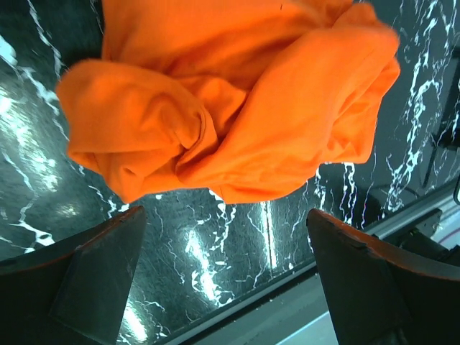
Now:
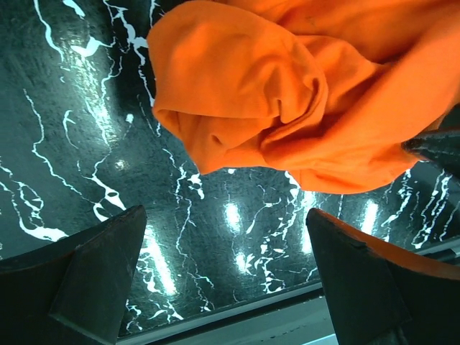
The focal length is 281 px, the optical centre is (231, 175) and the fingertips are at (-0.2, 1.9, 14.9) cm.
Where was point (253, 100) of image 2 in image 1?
[155, 134]
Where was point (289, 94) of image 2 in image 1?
[181, 125]
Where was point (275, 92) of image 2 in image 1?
[170, 124]
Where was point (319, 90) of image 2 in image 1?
[202, 117]
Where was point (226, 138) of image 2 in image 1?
[137, 168]
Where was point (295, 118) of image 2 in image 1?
[192, 142]
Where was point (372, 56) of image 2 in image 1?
[245, 86]
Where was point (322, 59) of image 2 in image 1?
[204, 94]
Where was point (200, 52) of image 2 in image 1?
[100, 101]
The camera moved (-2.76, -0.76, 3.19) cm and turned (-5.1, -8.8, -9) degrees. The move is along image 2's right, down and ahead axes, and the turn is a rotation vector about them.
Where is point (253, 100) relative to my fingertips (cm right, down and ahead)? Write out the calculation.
In image 1: (155, 134)
Lens distortion: small
Corrected for the turn = (155, 134) rotated by (5.1, 8.8, 9) degrees = (208, 102)
Disparity in x = 208 - 253 = -45 px
Pixels from centre = 208 - 231 = -23 px
Depth = (focal length * move right - pixels from centre * move ahead) / disparity = (281 * (-2.76) - (-23) * 3.19) / (-45) = (-775.56 - (-73.37)) / (-45) = -702.19 / (-45) = 15.6 cm
Right of the camera = (x - centre x) * depth / focal length = (253 - 231) * 15.6 / 281 = 1.2 cm
Down from the camera = (y - centre y) * depth / focal length = (100 - 175) * 15.6 / 281 = -4.2 cm
Offset = (right, down, depth) - fingertips = (1.2, -4.2, 15.6) - (-0.2, 1.9, 14.9) = (1.4, -6.1, 0.7) cm
Is that point where the fingertips would close? no
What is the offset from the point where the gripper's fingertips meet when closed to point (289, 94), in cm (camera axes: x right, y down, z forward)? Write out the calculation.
In image 1: (181, 125)
Lens distortion: small
Corrected for the turn = (181, 125) rotated by (5.1, 8.8, 9) degrees = (234, 96)
Disparity in x = 234 - 289 = -55 px
Pixels from centre = 234 - 231 = 3 px
Depth = (focal length * move right - pixels from centre * move ahead) / disparity = (281 * (-2.76) - 3 * 3.19) / (-55) = (-775.56 - 9.57) / (-55) = -785.13 / (-55) = 14.3 cm
Right of the camera = (x - centre x) * depth / focal length = (289 - 231) * 14.3 / 281 = 3.0 cm
Down from the camera = (y - centre y) * depth / focal length = (94 - 175) * 14.3 / 281 = -4.1 cm
Offset = (right, down, depth) - fingertips = (3.0, -4.1, 14.3) - (-0.2, 1.9, 14.9) = (3.2, -6.0, -0.6) cm
Is that point where the fingertips would close? no
